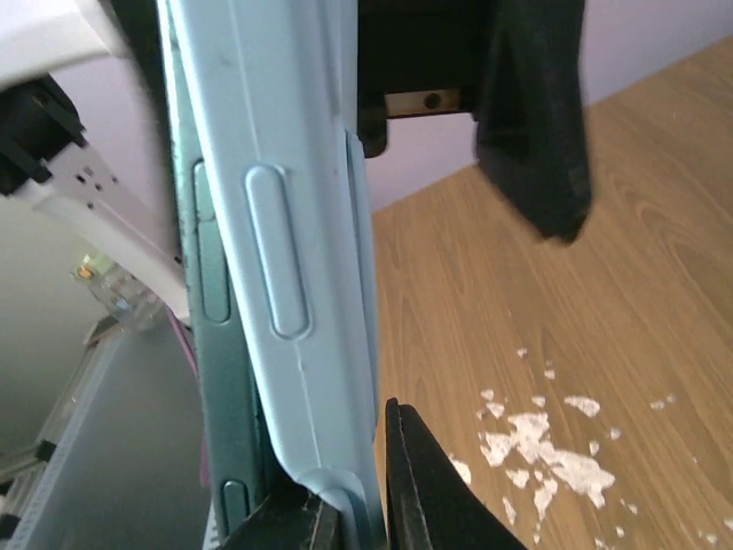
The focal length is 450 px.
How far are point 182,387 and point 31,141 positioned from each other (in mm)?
421

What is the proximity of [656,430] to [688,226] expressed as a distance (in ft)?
0.69

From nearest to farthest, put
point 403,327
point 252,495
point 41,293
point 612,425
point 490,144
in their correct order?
1. point 252,495
2. point 490,144
3. point 612,425
4. point 403,327
5. point 41,293

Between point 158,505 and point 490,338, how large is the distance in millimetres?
437

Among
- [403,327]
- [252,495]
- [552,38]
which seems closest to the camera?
[252,495]

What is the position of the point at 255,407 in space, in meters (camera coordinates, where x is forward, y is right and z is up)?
(0.061, -0.015, -0.018)

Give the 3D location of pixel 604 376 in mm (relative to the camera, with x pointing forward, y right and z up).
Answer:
(374, 198, -84)

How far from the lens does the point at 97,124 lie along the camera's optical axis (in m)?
0.66

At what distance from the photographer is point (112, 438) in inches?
26.41

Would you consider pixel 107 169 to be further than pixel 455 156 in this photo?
No

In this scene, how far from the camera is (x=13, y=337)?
0.96m

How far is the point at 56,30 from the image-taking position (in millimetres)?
240

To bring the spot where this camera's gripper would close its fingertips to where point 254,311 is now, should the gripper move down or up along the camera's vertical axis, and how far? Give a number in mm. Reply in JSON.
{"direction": "up", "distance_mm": 29}

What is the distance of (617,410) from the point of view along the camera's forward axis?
1.150 feet

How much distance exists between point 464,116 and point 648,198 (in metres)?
0.30

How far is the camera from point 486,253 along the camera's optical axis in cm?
53.8

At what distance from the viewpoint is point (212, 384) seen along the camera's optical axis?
6.0 centimetres

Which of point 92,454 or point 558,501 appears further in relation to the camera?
point 92,454

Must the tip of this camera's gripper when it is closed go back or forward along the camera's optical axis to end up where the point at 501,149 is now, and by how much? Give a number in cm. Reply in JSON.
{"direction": "forward", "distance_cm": 4.0}

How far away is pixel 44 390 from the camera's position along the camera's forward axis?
1068 millimetres

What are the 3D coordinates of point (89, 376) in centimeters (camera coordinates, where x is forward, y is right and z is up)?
(83.0, -52.1, -18.6)

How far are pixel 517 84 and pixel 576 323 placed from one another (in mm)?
345

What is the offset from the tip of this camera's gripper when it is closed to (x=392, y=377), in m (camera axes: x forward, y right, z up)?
(0.390, 0.025, -0.076)

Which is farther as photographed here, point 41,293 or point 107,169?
point 41,293

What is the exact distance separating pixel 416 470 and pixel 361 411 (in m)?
0.02

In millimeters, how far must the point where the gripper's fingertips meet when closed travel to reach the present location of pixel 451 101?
120

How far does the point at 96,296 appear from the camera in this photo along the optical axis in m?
0.79
